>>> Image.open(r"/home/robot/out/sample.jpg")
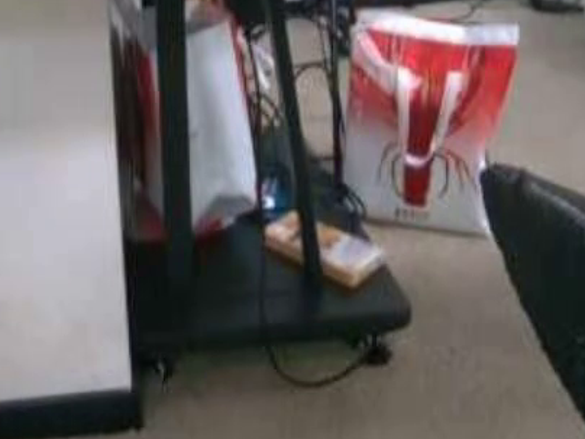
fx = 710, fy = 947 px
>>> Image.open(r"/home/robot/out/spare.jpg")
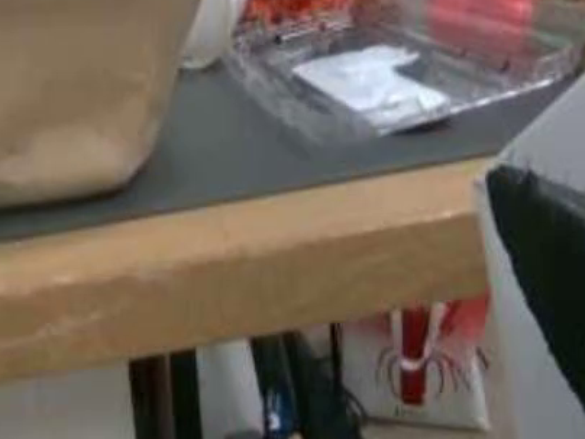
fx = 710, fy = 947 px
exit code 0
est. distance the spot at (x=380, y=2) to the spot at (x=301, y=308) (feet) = 0.8
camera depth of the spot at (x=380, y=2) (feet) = 1.4
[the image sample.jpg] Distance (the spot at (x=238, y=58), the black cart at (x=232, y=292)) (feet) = 0.9
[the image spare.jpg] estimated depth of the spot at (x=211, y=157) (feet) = 0.9
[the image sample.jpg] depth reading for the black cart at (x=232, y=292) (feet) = 3.6
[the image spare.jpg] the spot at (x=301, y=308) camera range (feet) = 0.7
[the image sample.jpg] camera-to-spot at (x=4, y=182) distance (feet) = 2.7
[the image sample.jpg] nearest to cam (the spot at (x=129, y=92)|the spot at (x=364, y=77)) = spot at (x=129, y=92)
